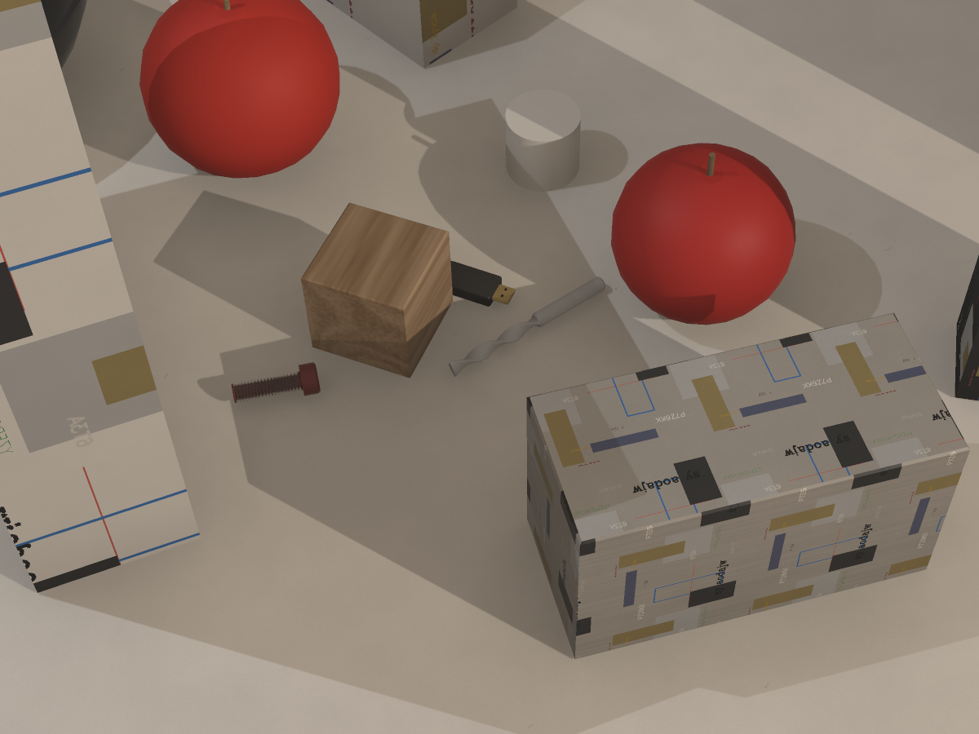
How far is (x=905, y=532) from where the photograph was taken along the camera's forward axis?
1.841 ft

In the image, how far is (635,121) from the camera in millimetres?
733

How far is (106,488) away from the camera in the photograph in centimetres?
55.9

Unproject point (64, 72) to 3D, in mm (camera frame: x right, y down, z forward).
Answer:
(-198, -137, 761)

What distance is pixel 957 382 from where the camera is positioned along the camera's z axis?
0.633m

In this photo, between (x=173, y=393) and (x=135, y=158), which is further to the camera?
(x=135, y=158)

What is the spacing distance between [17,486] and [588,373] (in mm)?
224

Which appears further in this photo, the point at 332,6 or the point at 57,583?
the point at 332,6

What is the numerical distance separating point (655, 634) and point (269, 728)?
0.136m

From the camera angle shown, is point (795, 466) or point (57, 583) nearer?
point (795, 466)

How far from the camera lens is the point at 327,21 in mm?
780

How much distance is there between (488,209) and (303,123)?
0.285 ft

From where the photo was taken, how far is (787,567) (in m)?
0.557

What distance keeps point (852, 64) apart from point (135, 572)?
39.8 centimetres

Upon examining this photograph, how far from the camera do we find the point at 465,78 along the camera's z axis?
29.64 inches

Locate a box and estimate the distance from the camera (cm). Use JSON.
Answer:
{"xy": [738, 482], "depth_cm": 52.1}

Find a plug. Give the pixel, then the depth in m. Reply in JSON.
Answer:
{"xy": [479, 285], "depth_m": 0.667}

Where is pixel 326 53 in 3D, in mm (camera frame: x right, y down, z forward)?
(-68, -131, 682)

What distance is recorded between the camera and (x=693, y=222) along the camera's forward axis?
0.611 meters
